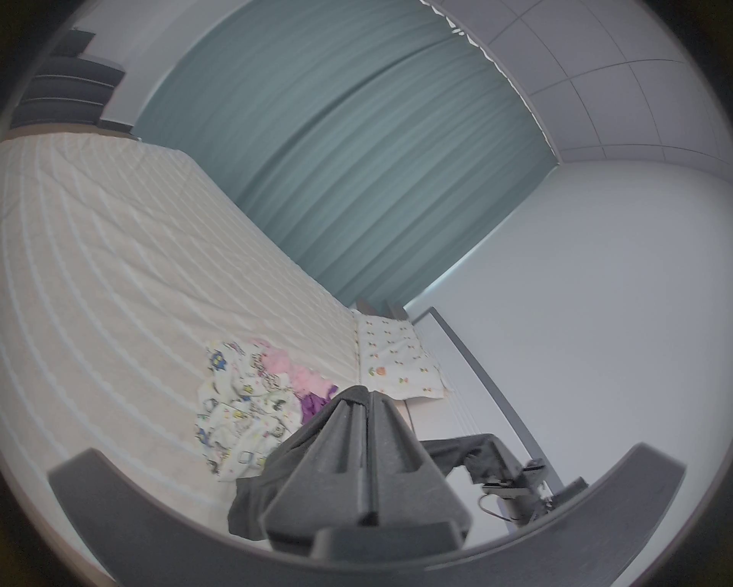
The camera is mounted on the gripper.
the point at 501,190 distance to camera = 1.4 m
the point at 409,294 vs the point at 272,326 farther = the point at 409,294
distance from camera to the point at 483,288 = 1.2 m
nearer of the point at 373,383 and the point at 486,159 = the point at 373,383
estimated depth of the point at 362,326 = 1.2 m
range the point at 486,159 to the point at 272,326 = 1.9 m
